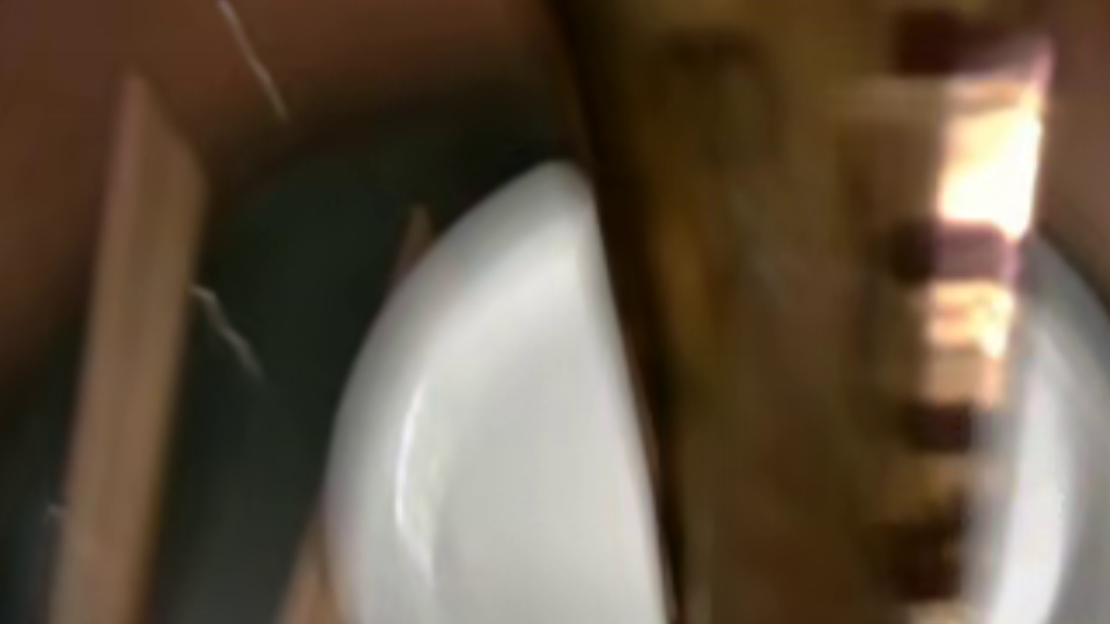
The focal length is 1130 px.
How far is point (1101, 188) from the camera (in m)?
0.246
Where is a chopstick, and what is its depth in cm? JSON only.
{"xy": [154, 182], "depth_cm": 25.9}
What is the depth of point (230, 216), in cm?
25.7
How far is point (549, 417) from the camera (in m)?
0.260
